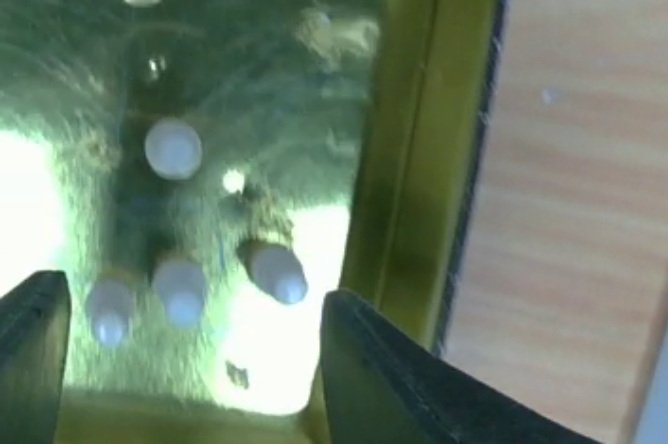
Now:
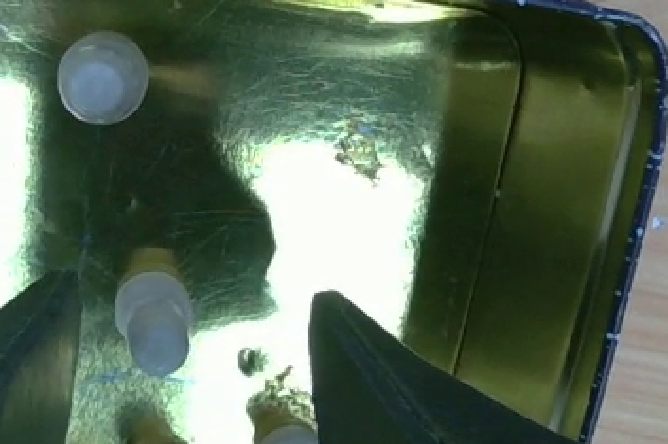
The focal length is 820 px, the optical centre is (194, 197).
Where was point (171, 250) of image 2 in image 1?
[185, 106]
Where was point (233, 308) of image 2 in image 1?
[233, 148]
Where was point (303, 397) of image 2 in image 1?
[286, 223]
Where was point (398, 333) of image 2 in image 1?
[354, 174]
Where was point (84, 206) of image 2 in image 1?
[123, 73]
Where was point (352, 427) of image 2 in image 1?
on the gripper
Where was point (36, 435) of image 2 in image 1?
on the gripper
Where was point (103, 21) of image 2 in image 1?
out of view
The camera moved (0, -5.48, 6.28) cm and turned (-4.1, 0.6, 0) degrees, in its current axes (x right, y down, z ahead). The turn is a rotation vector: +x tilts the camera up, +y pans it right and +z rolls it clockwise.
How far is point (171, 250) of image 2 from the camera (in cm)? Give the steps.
Same point in image 1: (185, 106)
Lens distortion: small
With the camera's turn undone = (185, 106) rotated by (4.1, -0.6, 0) degrees = (176, 46)
Shift in y = 46 - 250 = -204 px
Pixels from centre = 46 - 197 = -151 px
Depth = (focal length · move down - pixels from centre · move ahead) / shift = (820 · (-5.48) - (-151) · 6.28) / (-204) = (-4493.6 - (-948.28)) / (-204) = -3545.32 / (-204) = 17.4 cm
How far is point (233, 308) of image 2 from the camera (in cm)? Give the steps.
Same point in image 1: (233, 148)
Lens distortion: small
With the camera's turn undone = (233, 148) rotated by (4.1, -0.6, 0) degrees = (225, 89)
Shift in y = 89 - 308 = -219 px
Pixels from centre = 89 - 197 = -108 px
Depth = (focal length · move down - pixels from centre · move ahead) / shift = (820 · (-5.48) - (-108) · 6.28) / (-219) = (-4493.6 - (-678.24)) / (-219) = -3815.36 / (-219) = 17.4 cm
